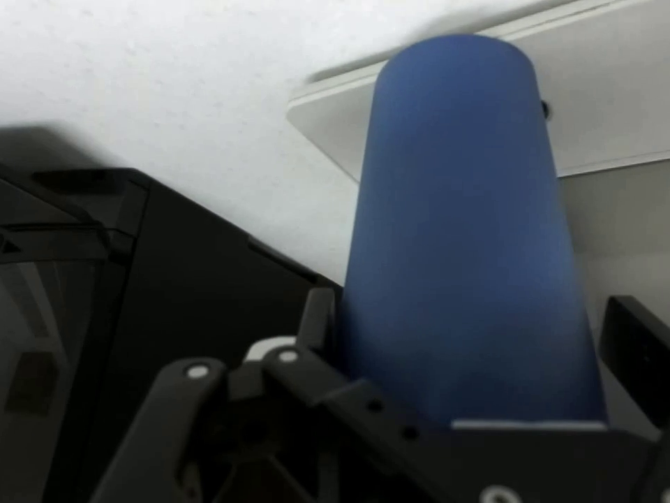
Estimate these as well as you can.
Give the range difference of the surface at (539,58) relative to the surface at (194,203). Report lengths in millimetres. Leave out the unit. -174
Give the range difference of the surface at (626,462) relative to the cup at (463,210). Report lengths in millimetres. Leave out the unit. -49
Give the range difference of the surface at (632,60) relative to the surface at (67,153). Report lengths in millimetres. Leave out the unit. -138
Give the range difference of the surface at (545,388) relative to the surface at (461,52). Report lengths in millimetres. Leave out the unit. -49
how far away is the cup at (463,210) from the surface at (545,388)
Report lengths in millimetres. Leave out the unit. 48
